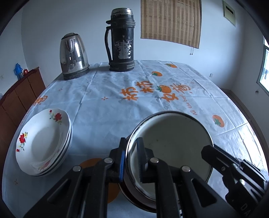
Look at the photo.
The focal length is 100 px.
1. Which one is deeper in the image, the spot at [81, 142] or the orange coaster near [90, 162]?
The spot at [81, 142]
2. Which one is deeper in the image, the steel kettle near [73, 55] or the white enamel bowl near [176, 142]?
The steel kettle
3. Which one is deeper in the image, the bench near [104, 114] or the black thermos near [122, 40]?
The black thermos
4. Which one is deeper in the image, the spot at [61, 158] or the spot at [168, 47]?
The spot at [168, 47]
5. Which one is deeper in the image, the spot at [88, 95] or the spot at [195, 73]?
The spot at [195, 73]
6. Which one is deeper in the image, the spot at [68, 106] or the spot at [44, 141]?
The spot at [68, 106]
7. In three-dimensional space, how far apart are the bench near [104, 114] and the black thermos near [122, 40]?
About 34.5 cm
